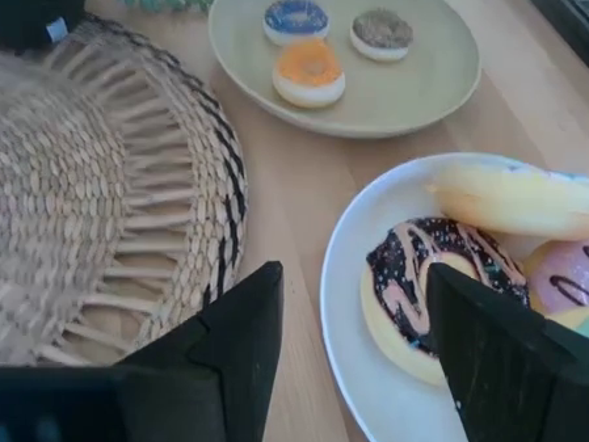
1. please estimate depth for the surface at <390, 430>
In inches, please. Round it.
7
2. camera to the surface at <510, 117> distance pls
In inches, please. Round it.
12
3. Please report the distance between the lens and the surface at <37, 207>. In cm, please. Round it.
23
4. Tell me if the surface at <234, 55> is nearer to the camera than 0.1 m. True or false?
false
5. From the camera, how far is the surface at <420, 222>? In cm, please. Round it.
22
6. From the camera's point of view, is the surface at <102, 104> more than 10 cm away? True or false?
true
